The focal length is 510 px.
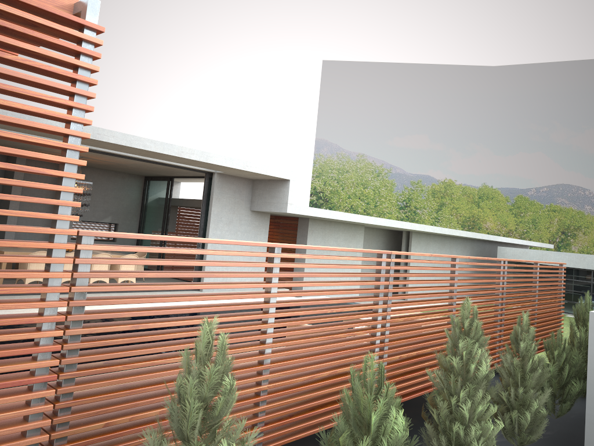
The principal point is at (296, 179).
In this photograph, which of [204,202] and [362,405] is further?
[204,202]

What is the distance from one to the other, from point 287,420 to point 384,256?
207cm

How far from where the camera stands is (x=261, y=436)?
434 cm

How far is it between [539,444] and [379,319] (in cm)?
483

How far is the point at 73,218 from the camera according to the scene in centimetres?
311

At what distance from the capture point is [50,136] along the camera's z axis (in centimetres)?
1028

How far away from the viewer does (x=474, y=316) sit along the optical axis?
18.4ft

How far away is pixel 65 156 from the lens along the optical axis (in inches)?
123

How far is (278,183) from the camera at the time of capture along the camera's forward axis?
14.6 m

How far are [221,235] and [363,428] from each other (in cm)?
1052

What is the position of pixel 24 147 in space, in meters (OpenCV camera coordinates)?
(-6.70, -0.80, 12.59)

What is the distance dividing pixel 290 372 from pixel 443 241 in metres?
21.3

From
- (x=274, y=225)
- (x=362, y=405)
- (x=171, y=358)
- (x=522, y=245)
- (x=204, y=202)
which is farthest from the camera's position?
(x=522, y=245)

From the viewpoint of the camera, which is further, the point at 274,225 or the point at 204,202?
the point at 274,225

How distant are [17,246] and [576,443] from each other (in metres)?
9.30

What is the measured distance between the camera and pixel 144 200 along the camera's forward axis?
17825mm

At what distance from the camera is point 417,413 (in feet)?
30.3

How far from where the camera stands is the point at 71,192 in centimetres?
313

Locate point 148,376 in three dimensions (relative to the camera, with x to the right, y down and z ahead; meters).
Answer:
(-1.01, 1.34, 3.50)

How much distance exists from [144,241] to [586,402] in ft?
45.3

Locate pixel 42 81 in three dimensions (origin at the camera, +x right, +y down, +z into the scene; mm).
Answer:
(-1473, -569, 2969)

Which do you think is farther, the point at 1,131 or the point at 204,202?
the point at 204,202

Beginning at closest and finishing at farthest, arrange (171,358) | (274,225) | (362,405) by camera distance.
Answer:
1. (171,358)
2. (362,405)
3. (274,225)
